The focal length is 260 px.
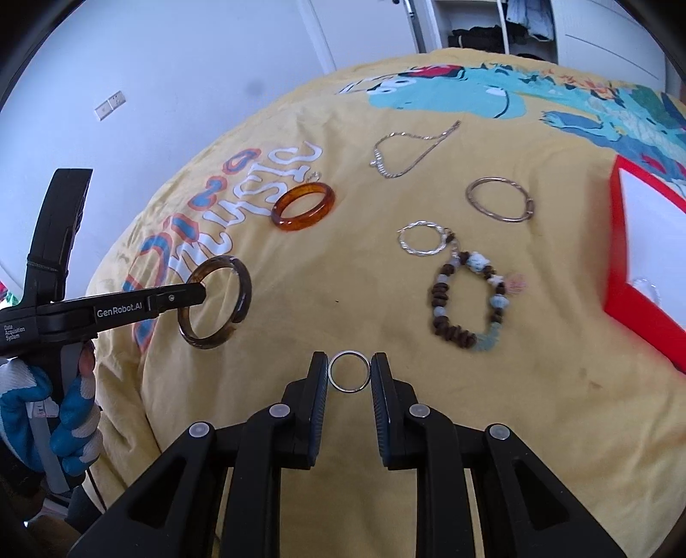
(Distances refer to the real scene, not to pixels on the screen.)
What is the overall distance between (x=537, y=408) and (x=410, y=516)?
3.72 inches

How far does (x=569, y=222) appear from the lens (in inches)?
6.77

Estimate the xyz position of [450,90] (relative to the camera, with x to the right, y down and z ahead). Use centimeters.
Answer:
(20.8, -41.3, 39.4)

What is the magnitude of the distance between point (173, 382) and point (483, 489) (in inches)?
9.43

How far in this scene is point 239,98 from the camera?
1258mm

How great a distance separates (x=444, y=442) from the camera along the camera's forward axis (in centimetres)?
6.2

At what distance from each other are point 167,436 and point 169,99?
1.60 m

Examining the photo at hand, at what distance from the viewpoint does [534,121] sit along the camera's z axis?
0.27m

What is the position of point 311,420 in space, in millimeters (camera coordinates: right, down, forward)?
(-12, 40, 77)

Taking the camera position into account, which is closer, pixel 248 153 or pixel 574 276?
pixel 574 276

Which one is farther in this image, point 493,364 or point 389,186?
point 389,186

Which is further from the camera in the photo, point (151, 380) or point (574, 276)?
point (151, 380)

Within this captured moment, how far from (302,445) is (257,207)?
11.50 inches

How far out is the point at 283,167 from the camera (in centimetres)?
34.7

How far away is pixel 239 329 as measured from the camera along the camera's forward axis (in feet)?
0.67

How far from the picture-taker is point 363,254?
21.6 cm

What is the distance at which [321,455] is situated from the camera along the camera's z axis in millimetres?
138

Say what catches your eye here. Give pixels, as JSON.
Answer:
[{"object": "thin silver ring", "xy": [348, 371]}]
